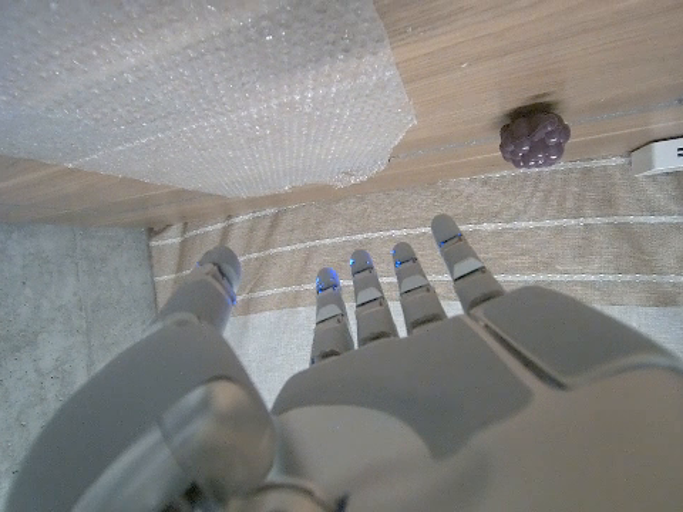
depth at the spot at x=625, y=192: 24.6 in.
foreground pick, the spot at x=3, y=96 vs the spot at x=666, y=342: The spot at x=3, y=96.
distance camera to the spot at x=207, y=150: 15.3 in.
estimated depth of the spot at x=411, y=113: 13.2 in.
the spot at x=366, y=160 camera range: 19.2 in.
the spot at x=547, y=97 depth estimate: 13.3 in.
the spot at x=207, y=150 distance from the spot at x=666, y=342: 34.6 in.
